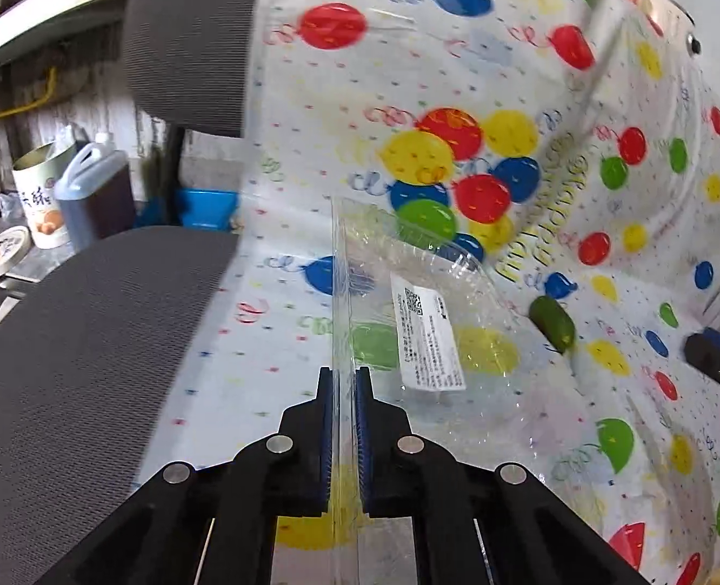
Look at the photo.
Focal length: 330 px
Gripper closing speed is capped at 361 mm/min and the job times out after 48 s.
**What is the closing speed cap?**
The closing speed is capped at 361 mm/min.

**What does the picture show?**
A black gripper holds a clear plastic package with a white label in front of a balloon-print sheet, with a dark grey chair and some containers to the left.

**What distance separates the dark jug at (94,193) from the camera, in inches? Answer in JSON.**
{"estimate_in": 19.6}

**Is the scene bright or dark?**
Bright

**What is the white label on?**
The clear plastic packaging

